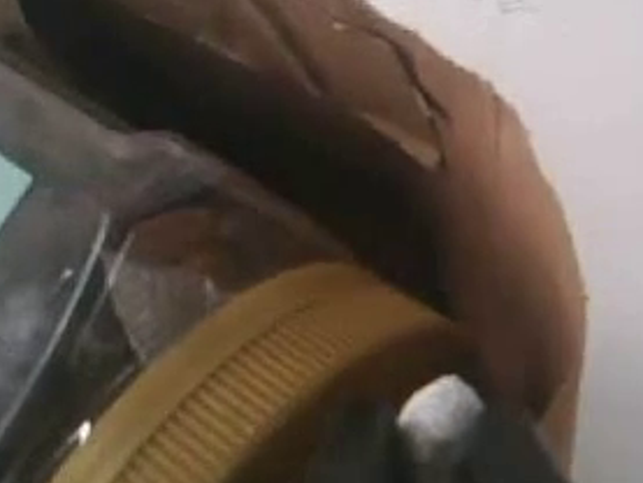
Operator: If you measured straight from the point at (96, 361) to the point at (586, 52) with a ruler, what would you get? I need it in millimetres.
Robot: 398 millimetres.
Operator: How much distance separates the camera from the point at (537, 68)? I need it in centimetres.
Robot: 51.0 centimetres.
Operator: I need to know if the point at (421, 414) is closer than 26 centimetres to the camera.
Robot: Yes.
